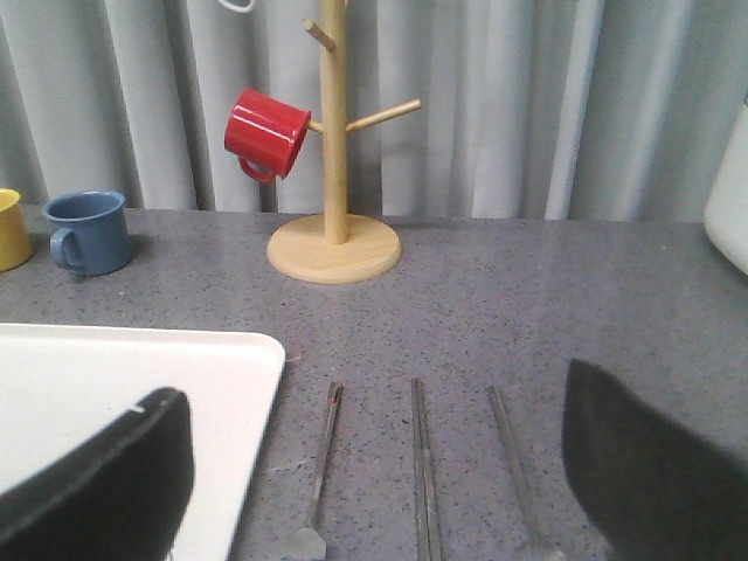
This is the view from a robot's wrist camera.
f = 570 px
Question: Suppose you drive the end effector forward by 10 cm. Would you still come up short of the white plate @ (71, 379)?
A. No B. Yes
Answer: B.

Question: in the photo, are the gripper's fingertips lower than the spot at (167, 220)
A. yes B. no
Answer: A.

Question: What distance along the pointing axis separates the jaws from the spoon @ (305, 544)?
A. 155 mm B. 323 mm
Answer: A.

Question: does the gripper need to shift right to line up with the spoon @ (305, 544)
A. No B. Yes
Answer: A.

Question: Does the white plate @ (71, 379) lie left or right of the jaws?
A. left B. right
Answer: A.

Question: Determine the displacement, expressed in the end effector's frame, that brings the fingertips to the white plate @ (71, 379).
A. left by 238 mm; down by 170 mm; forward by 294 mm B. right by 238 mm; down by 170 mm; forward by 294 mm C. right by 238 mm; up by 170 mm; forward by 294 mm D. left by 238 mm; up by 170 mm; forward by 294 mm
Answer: A.

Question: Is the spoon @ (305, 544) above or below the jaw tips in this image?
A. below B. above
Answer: A.

